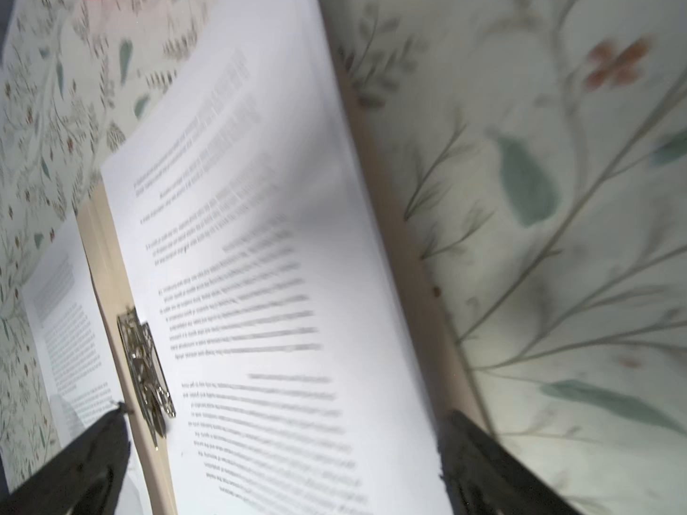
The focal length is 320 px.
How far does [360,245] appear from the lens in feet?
0.477

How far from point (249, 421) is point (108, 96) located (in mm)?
254

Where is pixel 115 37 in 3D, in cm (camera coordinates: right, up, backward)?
(-17.4, 15.9, -21.1)

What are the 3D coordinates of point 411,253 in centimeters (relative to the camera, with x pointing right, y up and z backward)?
(2.6, 0.2, -13.9)

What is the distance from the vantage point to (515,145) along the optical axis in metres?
0.120

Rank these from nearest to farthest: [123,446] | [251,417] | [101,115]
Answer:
[123,446] → [251,417] → [101,115]

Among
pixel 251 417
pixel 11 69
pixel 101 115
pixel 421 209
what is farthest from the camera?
pixel 11 69

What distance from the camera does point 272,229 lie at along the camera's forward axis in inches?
6.39

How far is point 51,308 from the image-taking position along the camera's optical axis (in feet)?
1.045

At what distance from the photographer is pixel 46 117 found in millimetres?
277

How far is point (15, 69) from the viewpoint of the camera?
0.302 metres

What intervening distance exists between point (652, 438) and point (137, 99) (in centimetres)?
30.4

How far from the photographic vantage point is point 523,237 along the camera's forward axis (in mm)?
123

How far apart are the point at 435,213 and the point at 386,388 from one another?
0.243 ft

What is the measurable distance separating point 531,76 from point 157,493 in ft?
1.140

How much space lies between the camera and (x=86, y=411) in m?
0.300

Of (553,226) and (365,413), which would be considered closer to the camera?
(553,226)

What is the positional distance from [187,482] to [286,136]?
242 mm

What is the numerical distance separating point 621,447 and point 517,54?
0.403 ft

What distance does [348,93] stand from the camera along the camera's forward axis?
0.464 feet

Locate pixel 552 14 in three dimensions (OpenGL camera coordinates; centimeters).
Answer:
(6.4, 7.2, -11.2)

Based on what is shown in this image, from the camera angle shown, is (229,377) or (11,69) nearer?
(229,377)

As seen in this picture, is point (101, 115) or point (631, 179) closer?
point (631, 179)
